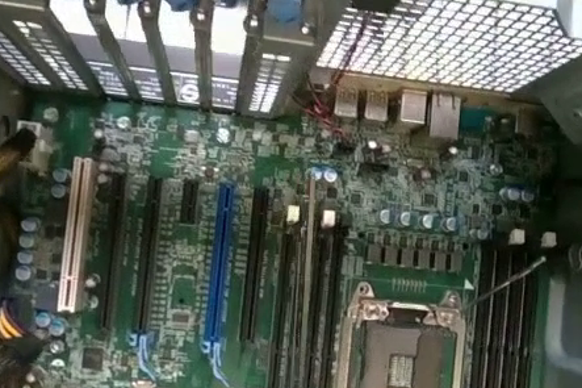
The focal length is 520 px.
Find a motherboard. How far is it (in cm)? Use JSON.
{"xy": [212, 261], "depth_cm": 29.6}
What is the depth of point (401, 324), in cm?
31.2
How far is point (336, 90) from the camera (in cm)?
29.7
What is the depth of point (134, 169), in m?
0.303
